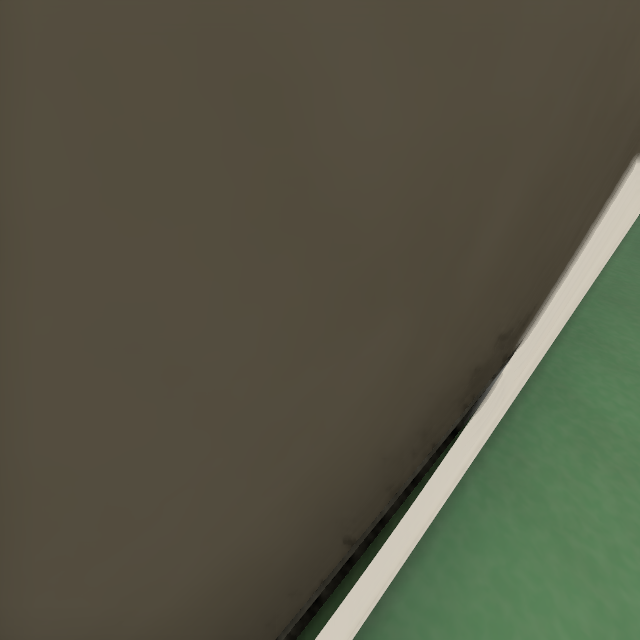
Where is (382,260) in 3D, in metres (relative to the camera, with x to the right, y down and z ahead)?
(0.041, -0.039, 0.201)

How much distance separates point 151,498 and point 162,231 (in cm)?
13.3

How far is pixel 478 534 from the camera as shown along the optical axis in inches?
36.05

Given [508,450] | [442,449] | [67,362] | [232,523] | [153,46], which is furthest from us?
[508,450]

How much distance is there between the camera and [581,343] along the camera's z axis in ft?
5.658

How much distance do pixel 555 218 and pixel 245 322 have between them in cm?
64.7

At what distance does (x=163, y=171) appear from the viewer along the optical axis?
0.090 m

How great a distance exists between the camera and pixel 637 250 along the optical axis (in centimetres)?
303.8

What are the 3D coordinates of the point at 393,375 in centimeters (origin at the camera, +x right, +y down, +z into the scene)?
(7.8, 5.9, 33.0)

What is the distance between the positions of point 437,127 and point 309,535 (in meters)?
0.453

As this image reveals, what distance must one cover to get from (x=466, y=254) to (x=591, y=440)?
138.9 centimetres

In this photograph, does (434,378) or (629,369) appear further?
(629,369)

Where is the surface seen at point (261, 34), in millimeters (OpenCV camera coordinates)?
(-17, -84, 91)

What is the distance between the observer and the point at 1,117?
65 millimetres

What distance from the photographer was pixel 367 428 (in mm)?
355

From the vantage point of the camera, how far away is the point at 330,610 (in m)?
0.757

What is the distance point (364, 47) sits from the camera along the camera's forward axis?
0.385ft

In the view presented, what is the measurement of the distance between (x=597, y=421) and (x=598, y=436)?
88 mm

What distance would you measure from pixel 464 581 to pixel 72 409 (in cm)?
108.3

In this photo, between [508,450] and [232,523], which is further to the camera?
[508,450]

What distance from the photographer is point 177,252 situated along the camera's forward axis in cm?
10.4

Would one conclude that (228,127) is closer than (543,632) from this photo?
Yes

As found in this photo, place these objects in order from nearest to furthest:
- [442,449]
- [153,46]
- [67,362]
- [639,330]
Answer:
[153,46], [67,362], [442,449], [639,330]
